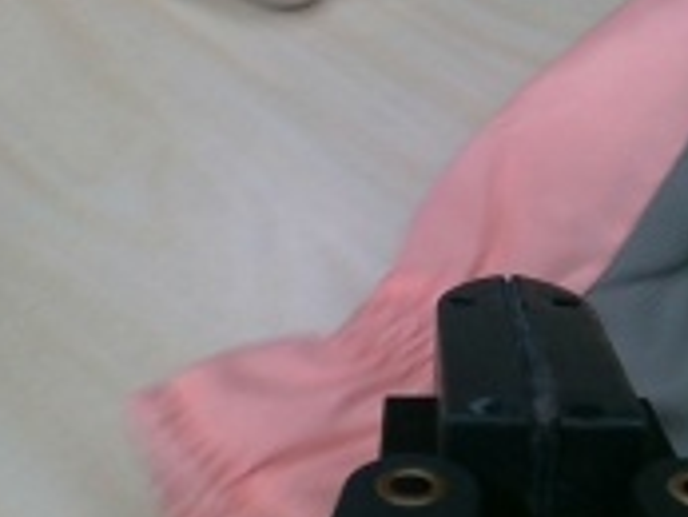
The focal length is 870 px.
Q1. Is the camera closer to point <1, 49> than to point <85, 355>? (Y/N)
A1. N

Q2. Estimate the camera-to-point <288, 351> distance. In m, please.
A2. 0.152 m

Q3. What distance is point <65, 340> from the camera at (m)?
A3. 0.212 m

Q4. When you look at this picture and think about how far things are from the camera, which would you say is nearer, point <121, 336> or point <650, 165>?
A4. Point <650, 165>

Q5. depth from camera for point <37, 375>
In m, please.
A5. 0.207 m

